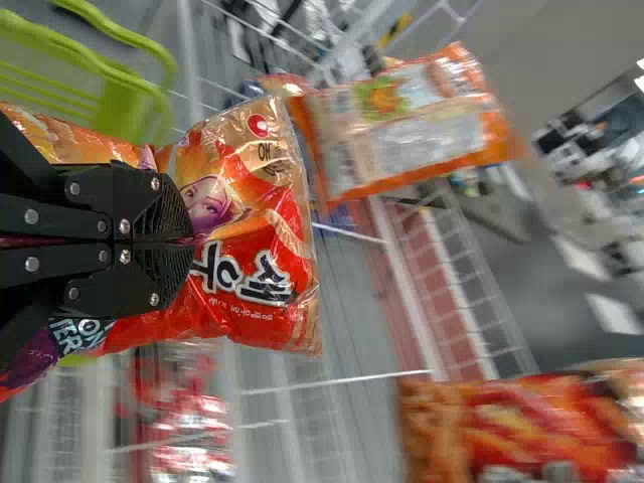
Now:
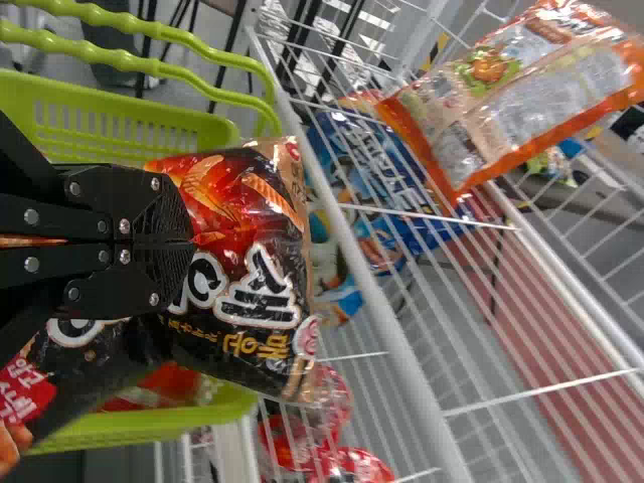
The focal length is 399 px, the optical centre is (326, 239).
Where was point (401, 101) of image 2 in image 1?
[307, 105]
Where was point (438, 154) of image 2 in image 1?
[325, 164]
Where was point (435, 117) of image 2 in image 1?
[330, 129]
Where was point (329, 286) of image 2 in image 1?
hidden
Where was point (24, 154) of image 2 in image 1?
on the gripper
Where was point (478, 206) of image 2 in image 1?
[355, 213]
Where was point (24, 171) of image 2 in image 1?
on the gripper
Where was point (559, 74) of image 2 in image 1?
[434, 125]
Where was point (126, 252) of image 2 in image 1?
on the gripper
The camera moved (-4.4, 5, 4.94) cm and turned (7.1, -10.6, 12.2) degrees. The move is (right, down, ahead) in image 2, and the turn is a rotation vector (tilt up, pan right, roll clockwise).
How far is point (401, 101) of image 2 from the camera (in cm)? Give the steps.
Same point in image 1: (307, 105)
Lens distortion: small
Corrected for the turn = (307, 105) rotated by (-7.1, 10.6, -12.2) degrees = (358, 157)
Disparity in y = 157 - 101 = 56 px
Pixels from centre = 157 - 239 = -82 px
Depth = (focal length · move down - pixels from centre · move ahead) / disparity = (399 · 5 - (-82) · 4.94) / 56 = (1995 - (-405.08)) / 56 = 2400.08 / 56 = 42.9 cm
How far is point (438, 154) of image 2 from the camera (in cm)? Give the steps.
Same point in image 1: (325, 164)
Lens distortion: small
Corrected for the turn = (325, 164) rotated by (-7.1, 10.6, -12.2) degrees = (388, 207)
Disparity in y = 207 - 154 = 53 px
Pixels from centre = 207 - 239 = -32 px
Depth = (focal length · move down - pixels from centre · move ahead) / disparity = (399 · 5 - (-32) · 4.94) / 53 = (1995 - (-158.08)) / 53 = 2153.08 / 53 = 40.6 cm
